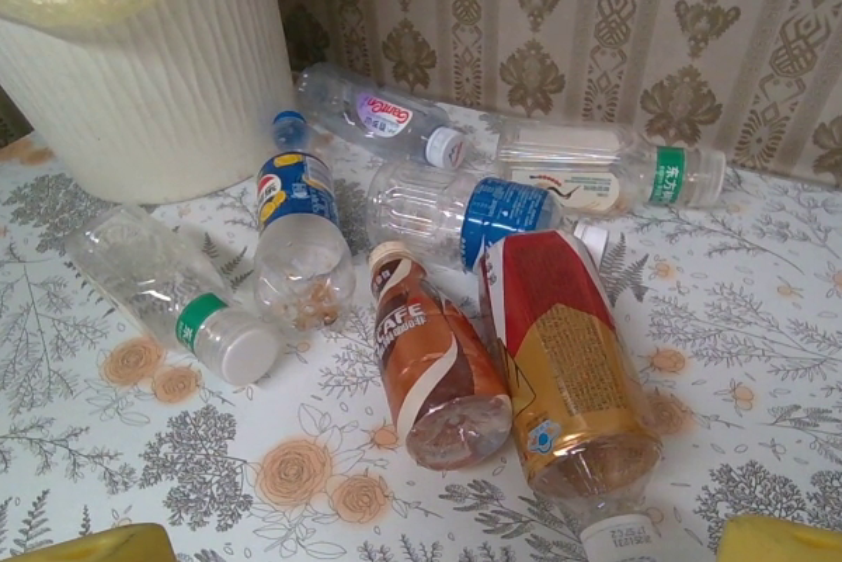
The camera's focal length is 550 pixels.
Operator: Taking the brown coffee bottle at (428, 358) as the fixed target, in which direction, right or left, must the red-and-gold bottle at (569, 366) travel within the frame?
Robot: Left.
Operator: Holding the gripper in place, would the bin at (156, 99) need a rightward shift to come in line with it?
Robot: Yes.
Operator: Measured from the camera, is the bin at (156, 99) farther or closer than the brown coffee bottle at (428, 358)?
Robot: Farther.
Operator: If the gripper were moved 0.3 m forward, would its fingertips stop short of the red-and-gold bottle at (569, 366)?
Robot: No.
